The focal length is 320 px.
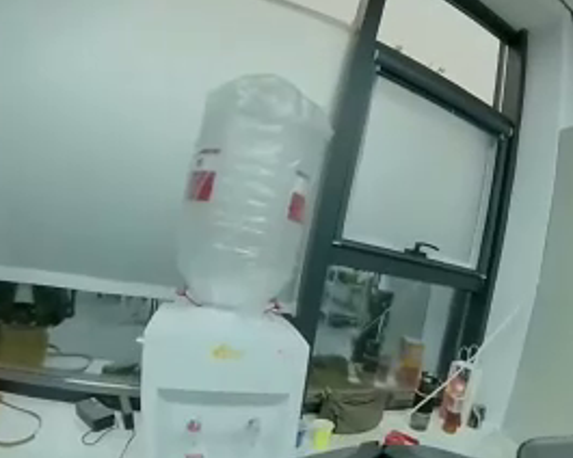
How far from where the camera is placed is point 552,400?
881mm

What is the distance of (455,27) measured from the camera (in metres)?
1.45

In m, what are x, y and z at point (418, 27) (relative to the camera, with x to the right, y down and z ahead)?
(0.562, -0.985, 1.386)

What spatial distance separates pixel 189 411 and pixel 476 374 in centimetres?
117.9

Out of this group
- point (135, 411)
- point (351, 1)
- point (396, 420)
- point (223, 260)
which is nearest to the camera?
point (223, 260)

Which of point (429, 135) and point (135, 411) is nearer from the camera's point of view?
point (135, 411)

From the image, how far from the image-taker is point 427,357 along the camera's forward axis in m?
1.45

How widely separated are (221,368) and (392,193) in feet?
3.36

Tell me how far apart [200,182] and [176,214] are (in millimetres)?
540

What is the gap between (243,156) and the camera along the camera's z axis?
1.978ft

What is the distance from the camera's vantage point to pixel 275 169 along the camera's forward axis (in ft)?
2.02

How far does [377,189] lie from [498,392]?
106.0 cm

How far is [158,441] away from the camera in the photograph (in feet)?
1.70

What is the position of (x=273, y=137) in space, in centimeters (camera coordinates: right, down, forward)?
(-2.6, -16.7, 60.9)

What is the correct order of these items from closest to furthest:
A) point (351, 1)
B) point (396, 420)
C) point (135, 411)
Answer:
point (135, 411)
point (396, 420)
point (351, 1)

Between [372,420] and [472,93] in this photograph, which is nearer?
[372,420]

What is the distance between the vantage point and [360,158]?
1276 mm

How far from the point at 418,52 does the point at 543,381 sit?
1.57 m

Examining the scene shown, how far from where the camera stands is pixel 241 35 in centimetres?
117.9

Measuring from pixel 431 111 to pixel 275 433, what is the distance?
1.40 meters

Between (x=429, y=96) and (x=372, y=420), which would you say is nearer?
(x=372, y=420)

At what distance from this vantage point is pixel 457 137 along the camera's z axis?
1400mm

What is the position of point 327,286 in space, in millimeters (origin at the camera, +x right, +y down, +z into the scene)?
(157, 223, 1265)
